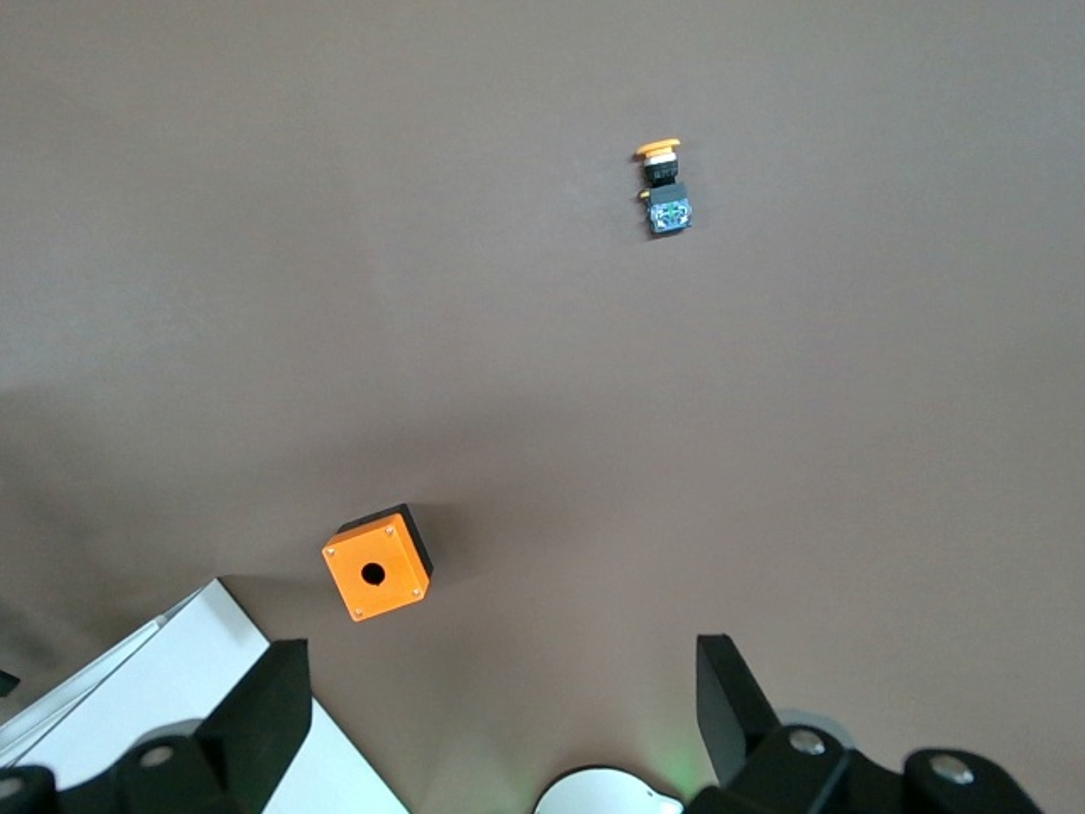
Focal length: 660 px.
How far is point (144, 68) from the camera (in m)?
0.58
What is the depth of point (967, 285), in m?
0.62
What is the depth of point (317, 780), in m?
0.62
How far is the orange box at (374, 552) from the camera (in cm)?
61.9
